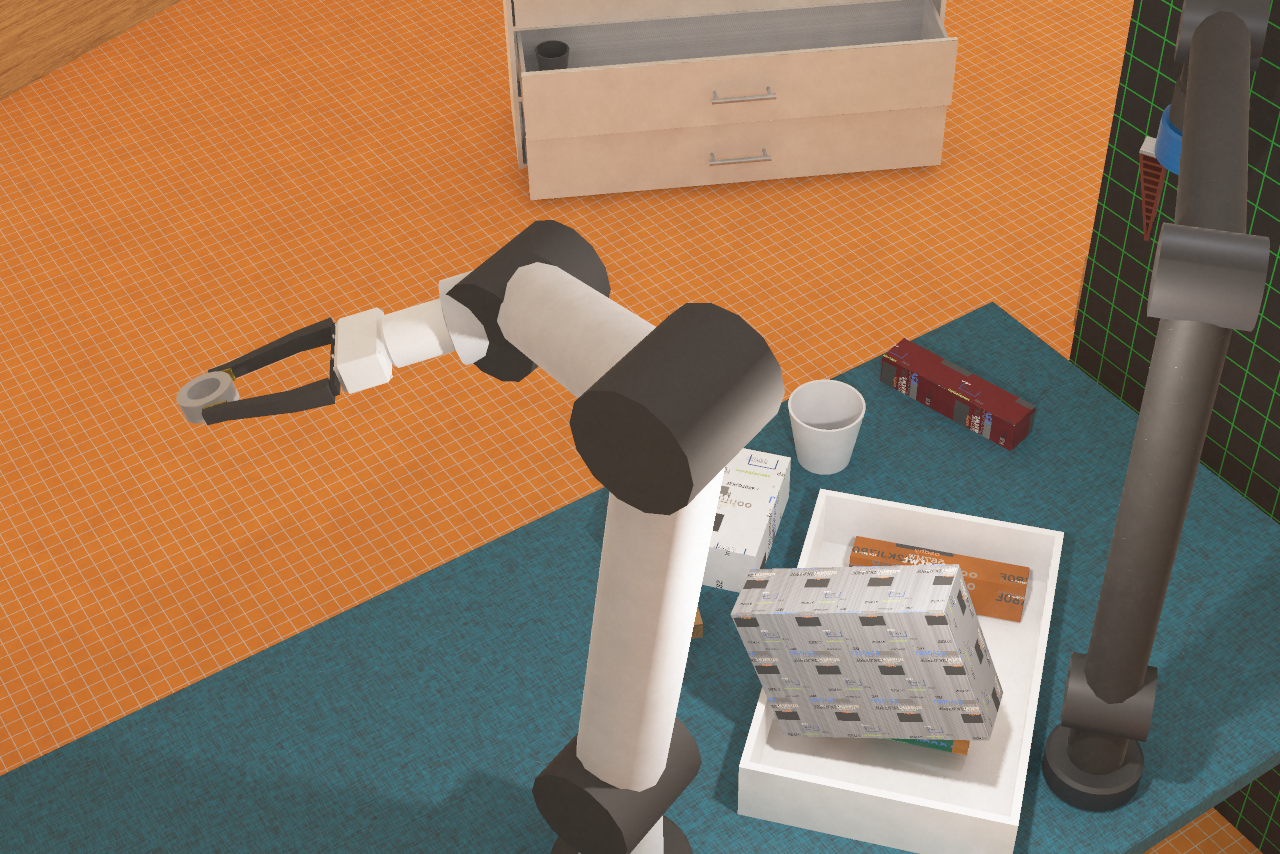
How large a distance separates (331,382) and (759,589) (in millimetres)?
439

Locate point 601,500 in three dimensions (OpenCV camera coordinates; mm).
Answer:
(-43, 83, 2126)

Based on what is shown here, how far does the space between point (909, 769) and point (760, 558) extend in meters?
0.289

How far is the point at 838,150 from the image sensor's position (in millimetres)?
3804

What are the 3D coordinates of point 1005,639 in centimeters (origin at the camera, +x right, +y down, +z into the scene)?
(38.1, 22.1, 196.1)

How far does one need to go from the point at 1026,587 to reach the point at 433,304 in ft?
2.301

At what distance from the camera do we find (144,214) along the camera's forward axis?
3808 millimetres

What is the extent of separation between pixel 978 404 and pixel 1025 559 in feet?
0.774

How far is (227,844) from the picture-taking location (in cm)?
179.8

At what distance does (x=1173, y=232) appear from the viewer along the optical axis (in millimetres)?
1407

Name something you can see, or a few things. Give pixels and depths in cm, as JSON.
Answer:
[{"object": "box", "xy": [957, 394], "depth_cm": 218.2}]

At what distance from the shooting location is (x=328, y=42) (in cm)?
427.4

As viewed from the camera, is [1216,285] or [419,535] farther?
[419,535]

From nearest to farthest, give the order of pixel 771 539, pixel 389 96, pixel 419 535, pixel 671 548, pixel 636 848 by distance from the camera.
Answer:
pixel 671 548 < pixel 636 848 < pixel 771 539 < pixel 419 535 < pixel 389 96

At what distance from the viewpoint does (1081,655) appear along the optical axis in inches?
69.07

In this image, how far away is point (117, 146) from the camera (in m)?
3.987

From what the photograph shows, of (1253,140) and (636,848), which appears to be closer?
(636,848)

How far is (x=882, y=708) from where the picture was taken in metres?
1.748
